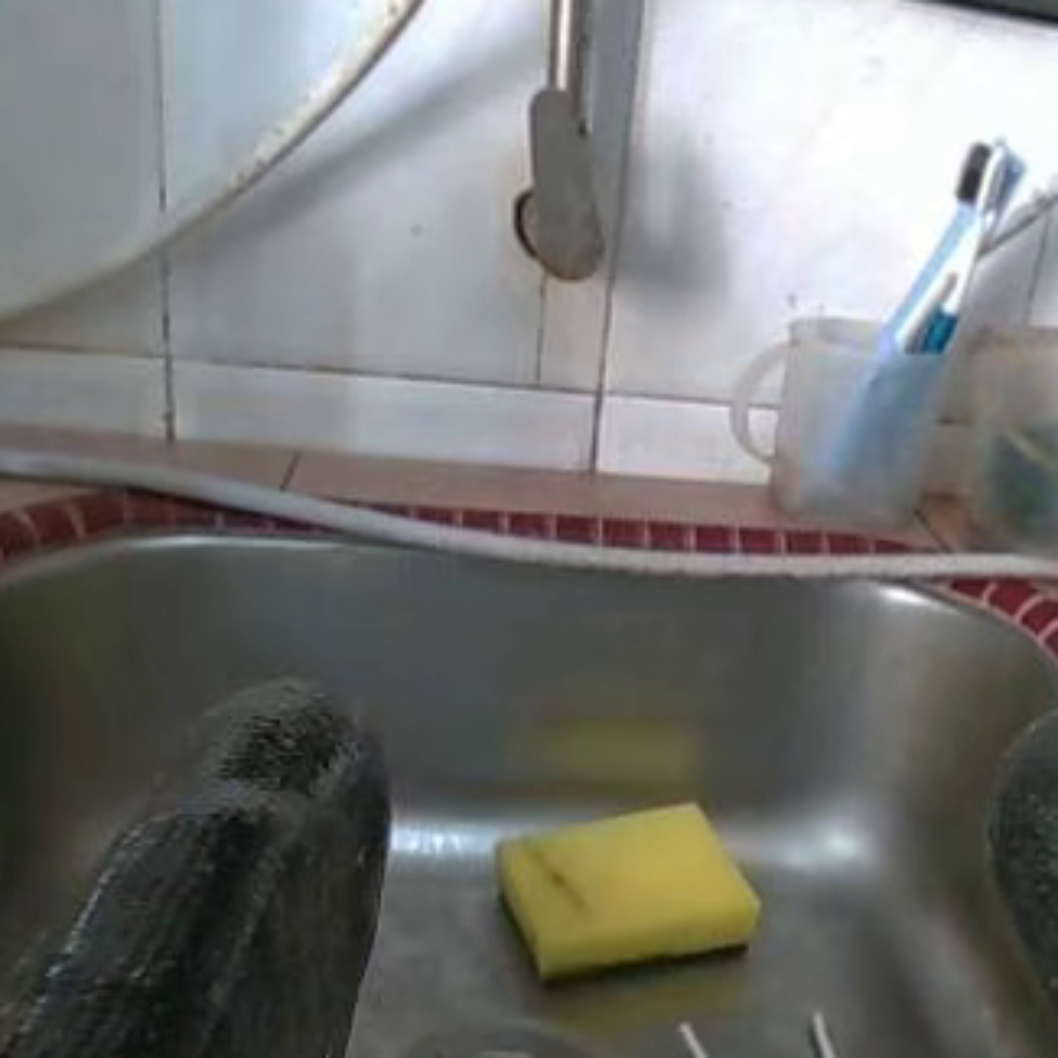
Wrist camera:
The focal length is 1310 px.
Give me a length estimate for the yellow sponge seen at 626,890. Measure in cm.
10.0 cm

